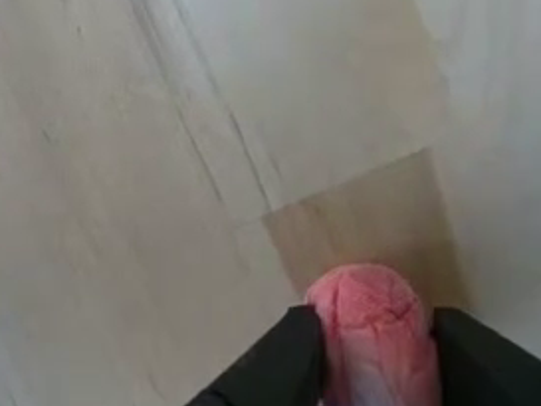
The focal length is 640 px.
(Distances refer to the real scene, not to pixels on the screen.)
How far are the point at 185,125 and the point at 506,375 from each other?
0.215ft

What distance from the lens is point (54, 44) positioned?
110mm

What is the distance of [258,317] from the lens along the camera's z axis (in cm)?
11.4

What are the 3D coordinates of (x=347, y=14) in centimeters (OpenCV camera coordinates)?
(1.3, -3.2, 10.9)

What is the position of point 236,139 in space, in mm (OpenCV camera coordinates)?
(-5, -11, 111)

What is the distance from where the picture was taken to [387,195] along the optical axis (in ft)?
0.365

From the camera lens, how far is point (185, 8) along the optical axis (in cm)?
10.9

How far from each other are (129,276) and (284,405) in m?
0.052

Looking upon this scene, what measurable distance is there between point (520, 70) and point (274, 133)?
44mm

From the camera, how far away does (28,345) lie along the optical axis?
0.116 meters

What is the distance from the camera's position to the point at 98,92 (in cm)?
11.1

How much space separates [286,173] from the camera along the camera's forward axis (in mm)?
111

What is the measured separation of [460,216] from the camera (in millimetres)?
111

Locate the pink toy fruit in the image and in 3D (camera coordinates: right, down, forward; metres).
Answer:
(371, 355), at (0.015, 0.022, 0.090)

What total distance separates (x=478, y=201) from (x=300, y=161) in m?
0.032
